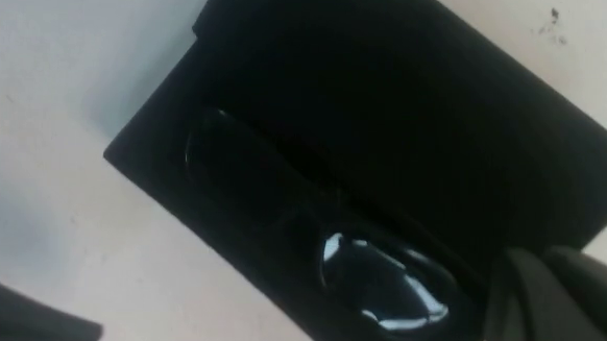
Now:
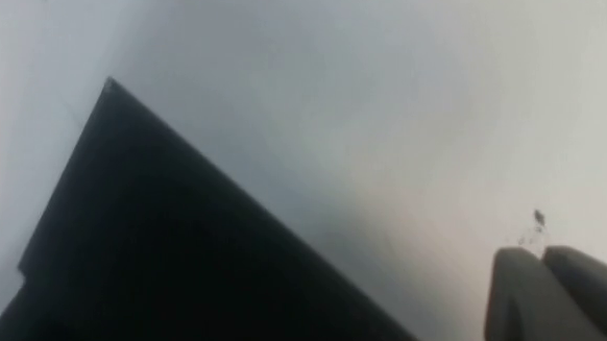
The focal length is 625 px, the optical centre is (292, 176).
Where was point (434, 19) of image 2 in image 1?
out of view
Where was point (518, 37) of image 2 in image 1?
out of view
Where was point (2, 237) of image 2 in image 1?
[166, 45]
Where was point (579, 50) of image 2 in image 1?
out of view
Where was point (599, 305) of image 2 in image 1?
on the gripper
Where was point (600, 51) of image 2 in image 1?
out of view
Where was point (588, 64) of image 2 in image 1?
out of view
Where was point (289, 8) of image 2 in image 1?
out of view
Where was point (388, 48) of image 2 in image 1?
out of view
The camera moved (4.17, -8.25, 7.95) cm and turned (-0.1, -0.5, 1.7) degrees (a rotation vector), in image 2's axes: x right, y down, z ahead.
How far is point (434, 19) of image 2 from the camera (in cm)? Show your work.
Same point in image 1: out of view, so can't triangulate
Depth ≈ 20.2 cm
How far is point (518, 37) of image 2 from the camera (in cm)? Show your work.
Same point in image 1: out of view, so can't triangulate
Depth ≈ 19.7 cm
